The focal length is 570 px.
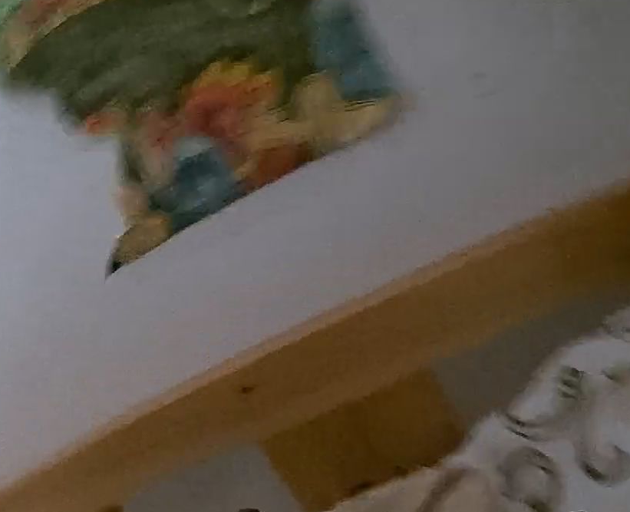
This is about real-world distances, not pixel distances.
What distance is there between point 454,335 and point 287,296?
13.1 cm

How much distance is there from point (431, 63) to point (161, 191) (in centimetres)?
21.0

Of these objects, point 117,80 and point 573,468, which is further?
point 117,80

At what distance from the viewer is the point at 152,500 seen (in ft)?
1.278

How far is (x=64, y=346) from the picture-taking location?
44.3 cm

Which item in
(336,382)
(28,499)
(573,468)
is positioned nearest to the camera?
(573,468)

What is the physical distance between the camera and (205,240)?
417 mm

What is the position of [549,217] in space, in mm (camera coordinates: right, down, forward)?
(138, -27, 324)

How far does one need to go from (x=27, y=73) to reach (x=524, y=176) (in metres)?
0.392

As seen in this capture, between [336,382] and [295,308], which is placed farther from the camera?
[295,308]

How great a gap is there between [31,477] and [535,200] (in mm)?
436

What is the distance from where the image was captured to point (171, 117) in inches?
15.98

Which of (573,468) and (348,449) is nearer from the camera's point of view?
(573,468)

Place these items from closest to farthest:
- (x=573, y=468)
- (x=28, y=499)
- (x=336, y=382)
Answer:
(x=573, y=468) → (x=336, y=382) → (x=28, y=499)

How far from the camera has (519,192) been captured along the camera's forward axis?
0.381m

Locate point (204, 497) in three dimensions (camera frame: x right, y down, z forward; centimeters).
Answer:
(-8.5, 17.0, 38.5)

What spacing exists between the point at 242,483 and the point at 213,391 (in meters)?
0.073

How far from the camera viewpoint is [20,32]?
405mm

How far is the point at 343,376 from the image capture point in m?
0.349

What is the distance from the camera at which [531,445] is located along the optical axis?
0.790 feet

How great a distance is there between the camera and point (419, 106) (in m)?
0.384

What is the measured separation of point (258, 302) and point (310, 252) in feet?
0.171

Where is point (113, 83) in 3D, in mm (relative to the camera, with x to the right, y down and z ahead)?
(-154, -136, 406)
